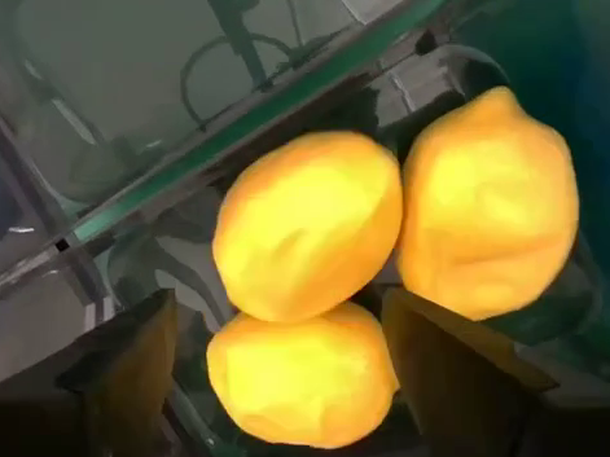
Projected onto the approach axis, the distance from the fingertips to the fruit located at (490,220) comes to 0.013 meters.
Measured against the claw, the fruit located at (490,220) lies right.
